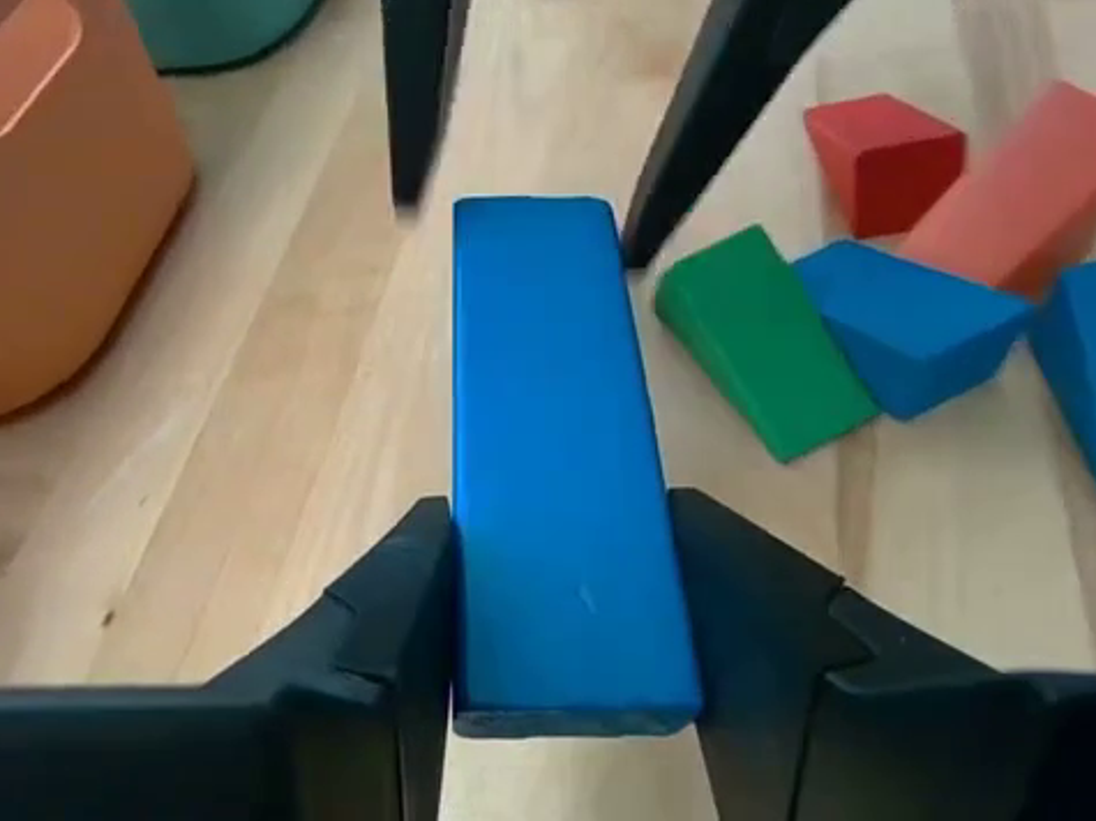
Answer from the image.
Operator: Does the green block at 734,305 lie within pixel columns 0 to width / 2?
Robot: no
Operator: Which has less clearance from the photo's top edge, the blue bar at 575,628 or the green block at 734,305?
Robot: the green block
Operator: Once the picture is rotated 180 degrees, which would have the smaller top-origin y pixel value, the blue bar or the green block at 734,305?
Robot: the blue bar
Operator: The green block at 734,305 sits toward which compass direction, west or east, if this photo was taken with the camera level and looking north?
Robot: east
